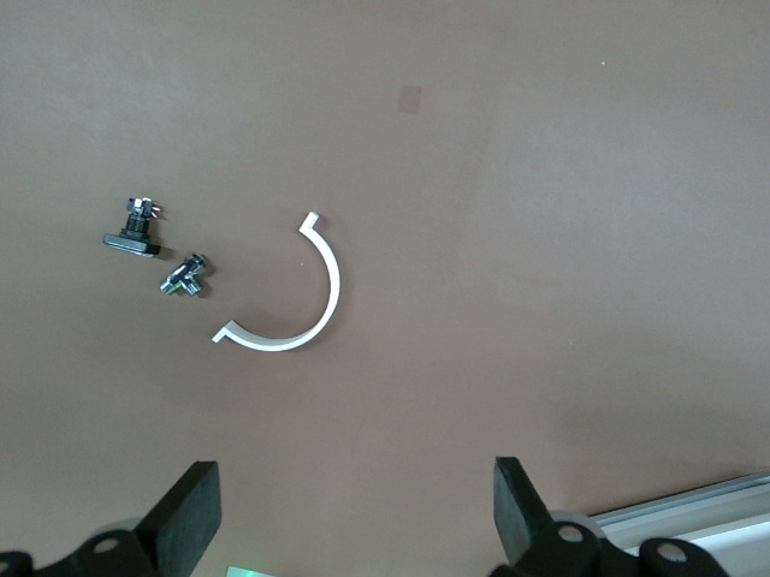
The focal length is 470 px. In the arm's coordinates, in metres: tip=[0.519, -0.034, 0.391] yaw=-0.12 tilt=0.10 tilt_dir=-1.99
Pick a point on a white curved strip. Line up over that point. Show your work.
White curved strip: at (234, 331)
Where the gripper would land: (390, 283)
Gap right in the picture: about -0.189 m
Gap up in the picture: about -0.054 m
Picture right, in the arm's axes = (cos(yaw), sin(yaw)) = (cos(-0.12), sin(-0.12)) = (0.993, -0.120)
Picture up, in the arm's axes = (-sin(yaw), cos(yaw)) = (0.120, 0.993)
Move = gap right * picture right + gap up * picture up = -0.189 * (0.993, -0.120) + (-0.054) * (0.120, 0.993) = (-0.194, -0.031) m
New position = tip + move = (0.519, -0.034) + (-0.194, -0.031) = (0.325, -0.065) m
Length of the move = sqrt((-0.194)^2 + (-0.031)^2) = 0.196 m
Already lined up (within 0.02 m)? 0.196 >= 0.02, so no
